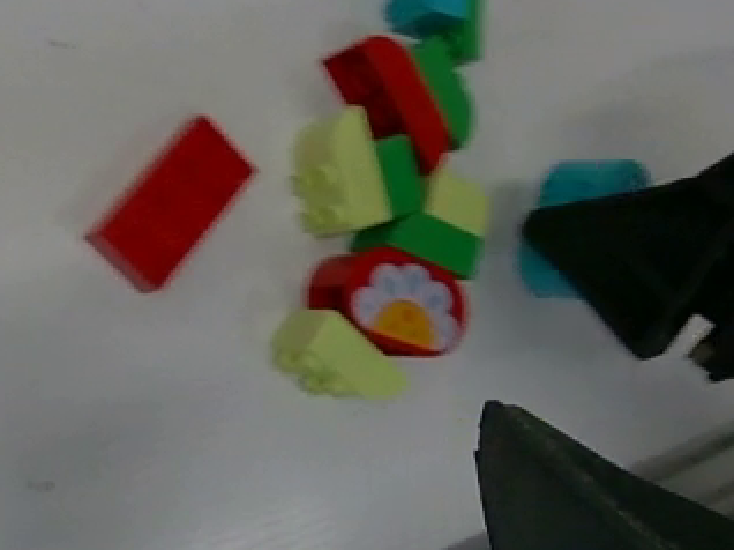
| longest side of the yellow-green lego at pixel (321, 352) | 1.9 inches |
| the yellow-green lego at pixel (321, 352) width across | 1.2 inches |
